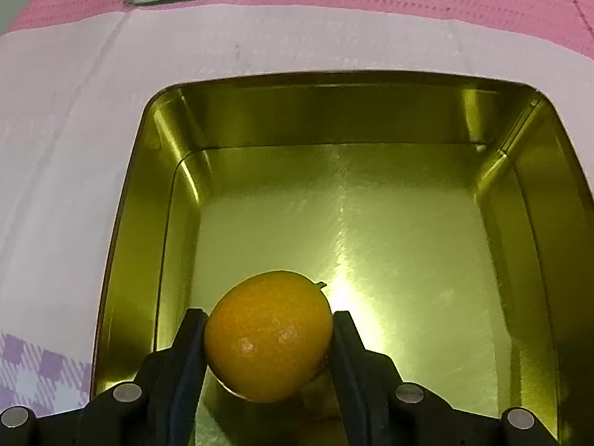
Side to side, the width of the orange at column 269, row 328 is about 3.8 centimeters.
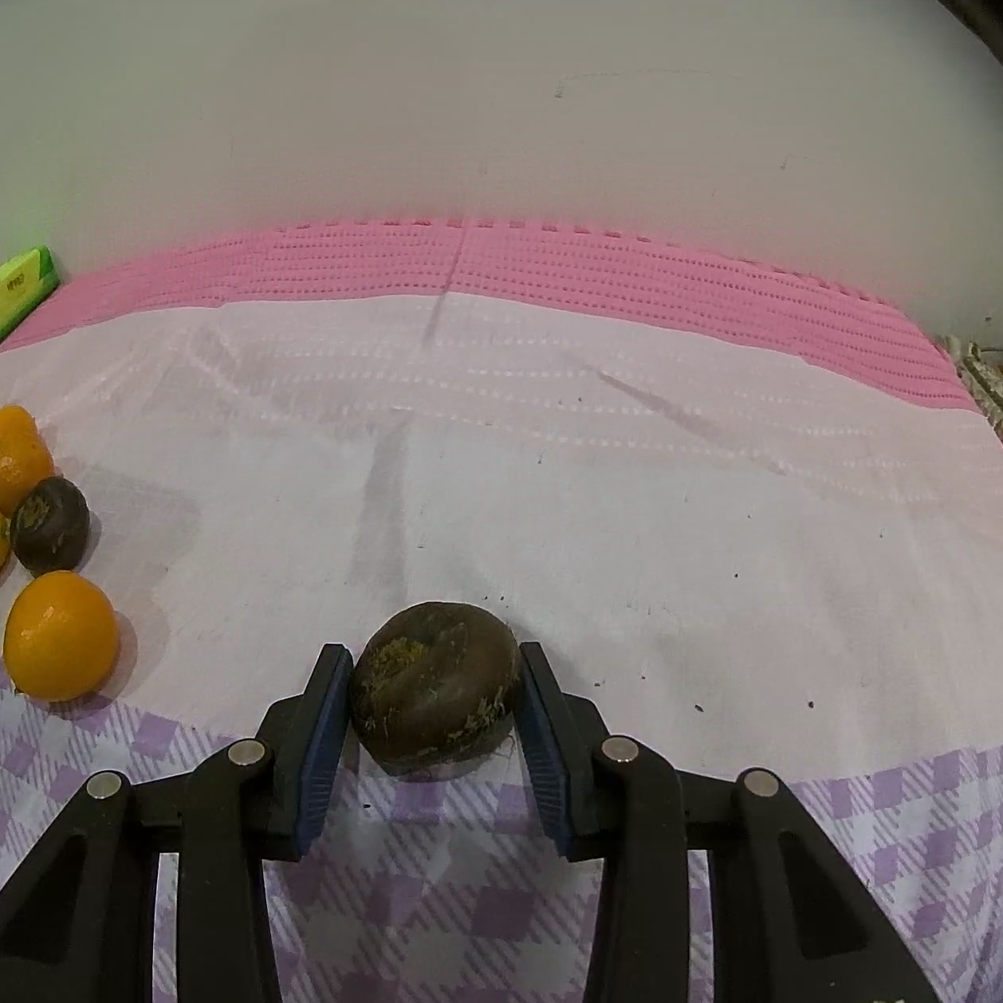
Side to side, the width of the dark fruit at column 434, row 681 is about 3.6 centimeters.
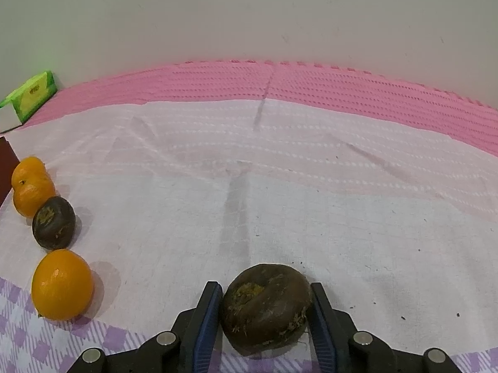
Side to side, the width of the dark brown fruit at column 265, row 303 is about 3.7 centimeters.
